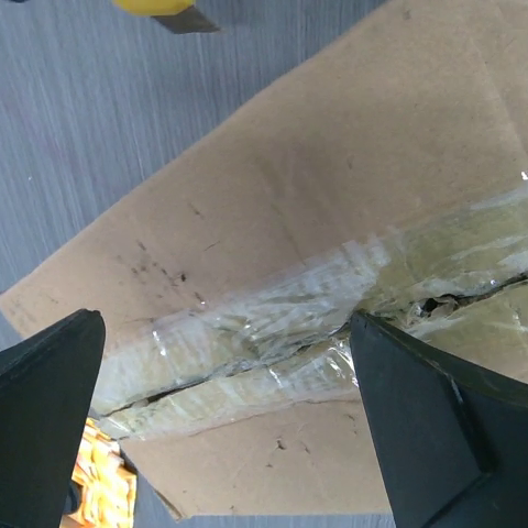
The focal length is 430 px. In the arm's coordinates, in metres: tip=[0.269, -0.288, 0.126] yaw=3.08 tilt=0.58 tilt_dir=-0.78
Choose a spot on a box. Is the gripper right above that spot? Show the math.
Box: at (422, 118)
Where the gripper would land: (241, 301)
Gap right in the image: about 0.050 m
Gap up in the image: about 0.069 m
Image right, in the arm's axes = (cos(yaw), sin(yaw)) = (cos(3.08), sin(3.08)) = (-0.998, 0.062)
Image up, in the arm's axes = (-sin(yaw), cos(yaw)) = (-0.062, -0.998)
Move = gap right * image right + gap up * image up = 0.050 * (-0.998, 0.062) + 0.069 * (-0.062, -0.998) = (-0.054, -0.066) m
Goal = tip + move = (0.269, -0.288) + (-0.054, -0.066) = (0.215, -0.354) m
Length of the move = sqrt((-0.054)^2 + (-0.066)^2) = 0.085 m
Lined up (within 0.02 m)? 0.085 >= 0.02, so no
